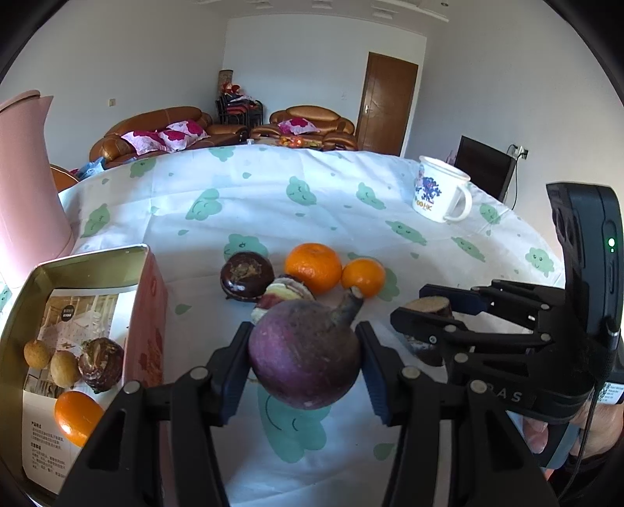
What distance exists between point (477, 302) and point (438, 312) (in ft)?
0.12

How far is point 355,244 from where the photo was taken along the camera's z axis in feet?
0.89

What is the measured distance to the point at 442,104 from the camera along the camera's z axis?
227.9 centimetres

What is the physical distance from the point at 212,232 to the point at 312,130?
3.37 meters

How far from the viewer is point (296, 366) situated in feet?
0.27

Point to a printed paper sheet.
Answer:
(51, 440)

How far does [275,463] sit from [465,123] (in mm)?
3016

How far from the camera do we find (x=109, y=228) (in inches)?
9.43

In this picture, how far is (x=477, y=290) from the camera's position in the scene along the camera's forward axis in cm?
14.5

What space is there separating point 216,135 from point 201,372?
3306 mm

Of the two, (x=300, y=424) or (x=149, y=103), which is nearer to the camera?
(x=300, y=424)

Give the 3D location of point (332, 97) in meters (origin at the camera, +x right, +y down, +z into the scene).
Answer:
(0.456, -2.870, 3.289)

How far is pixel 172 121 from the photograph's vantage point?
7.316ft

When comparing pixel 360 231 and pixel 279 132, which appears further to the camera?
pixel 279 132

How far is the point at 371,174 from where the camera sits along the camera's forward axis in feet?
1.32

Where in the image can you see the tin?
[93, 259]

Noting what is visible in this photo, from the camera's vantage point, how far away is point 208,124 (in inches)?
112.91

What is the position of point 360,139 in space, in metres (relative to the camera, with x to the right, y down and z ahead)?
(0.971, -2.251, 3.708)

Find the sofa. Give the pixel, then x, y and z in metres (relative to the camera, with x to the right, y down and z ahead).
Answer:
[155, 127], at (-1.708, -1.595, 1.980)

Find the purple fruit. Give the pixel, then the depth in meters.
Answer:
(304,355), 0.083 meters
